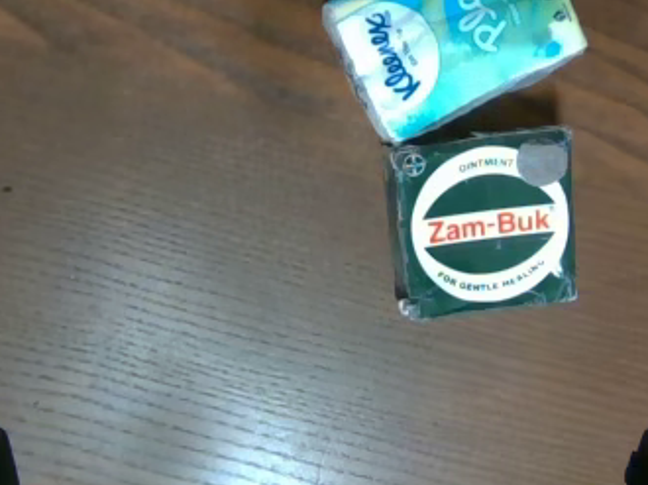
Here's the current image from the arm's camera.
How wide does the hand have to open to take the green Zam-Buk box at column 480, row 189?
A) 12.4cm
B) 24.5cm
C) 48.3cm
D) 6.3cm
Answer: D
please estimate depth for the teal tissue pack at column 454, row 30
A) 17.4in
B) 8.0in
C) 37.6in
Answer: B
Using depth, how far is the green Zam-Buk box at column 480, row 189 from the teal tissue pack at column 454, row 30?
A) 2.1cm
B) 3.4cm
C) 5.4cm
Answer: C
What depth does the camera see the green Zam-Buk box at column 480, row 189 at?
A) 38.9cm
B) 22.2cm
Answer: B
